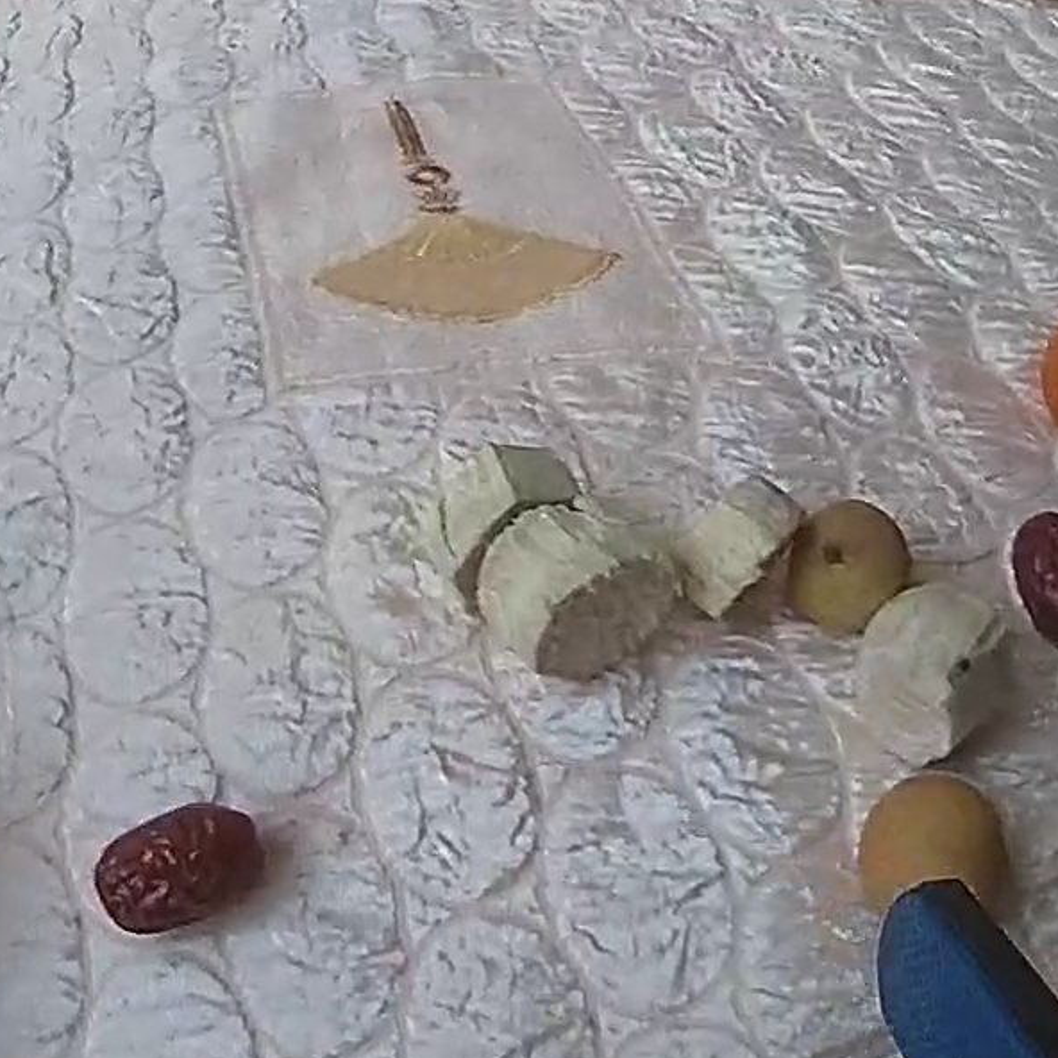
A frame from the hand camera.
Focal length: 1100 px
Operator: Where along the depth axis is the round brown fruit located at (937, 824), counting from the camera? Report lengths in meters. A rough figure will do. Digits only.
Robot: 0.16
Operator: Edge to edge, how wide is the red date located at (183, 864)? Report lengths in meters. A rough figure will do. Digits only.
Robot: 0.02
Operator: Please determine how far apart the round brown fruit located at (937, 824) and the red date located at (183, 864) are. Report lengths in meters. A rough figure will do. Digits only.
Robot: 0.12
